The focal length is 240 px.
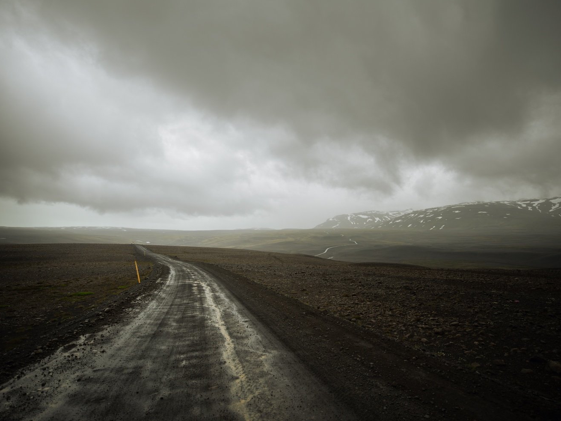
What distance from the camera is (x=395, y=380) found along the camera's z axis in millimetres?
5599

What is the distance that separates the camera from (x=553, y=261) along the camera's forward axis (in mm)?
59271

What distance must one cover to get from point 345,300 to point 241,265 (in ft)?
76.2

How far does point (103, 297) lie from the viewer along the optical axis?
1436 centimetres

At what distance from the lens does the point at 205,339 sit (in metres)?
7.77

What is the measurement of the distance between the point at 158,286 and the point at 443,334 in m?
17.7

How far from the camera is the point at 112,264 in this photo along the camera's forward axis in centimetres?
3373

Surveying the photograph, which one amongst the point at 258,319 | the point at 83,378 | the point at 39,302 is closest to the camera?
the point at 83,378

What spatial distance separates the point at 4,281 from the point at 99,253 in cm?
3481

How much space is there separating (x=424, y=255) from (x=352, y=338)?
86.0 meters

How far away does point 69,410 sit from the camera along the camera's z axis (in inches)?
165

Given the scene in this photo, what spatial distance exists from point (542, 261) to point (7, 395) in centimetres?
9113

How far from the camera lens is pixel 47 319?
32.4ft

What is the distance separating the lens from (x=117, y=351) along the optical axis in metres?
6.84

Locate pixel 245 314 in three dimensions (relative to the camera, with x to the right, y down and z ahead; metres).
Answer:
(-1.61, 4.82, 10.77)

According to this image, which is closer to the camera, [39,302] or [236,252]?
[39,302]

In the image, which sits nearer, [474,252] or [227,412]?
[227,412]

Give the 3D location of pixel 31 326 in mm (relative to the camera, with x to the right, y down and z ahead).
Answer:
(-9601, 4521, 8915)

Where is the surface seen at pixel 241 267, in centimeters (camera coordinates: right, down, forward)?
(-551, 807, 3276)

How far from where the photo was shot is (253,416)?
4141mm

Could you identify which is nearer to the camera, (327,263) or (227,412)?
(227,412)

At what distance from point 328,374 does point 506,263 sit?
8116 centimetres

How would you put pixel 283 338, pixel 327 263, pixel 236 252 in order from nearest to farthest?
1. pixel 283 338
2. pixel 327 263
3. pixel 236 252
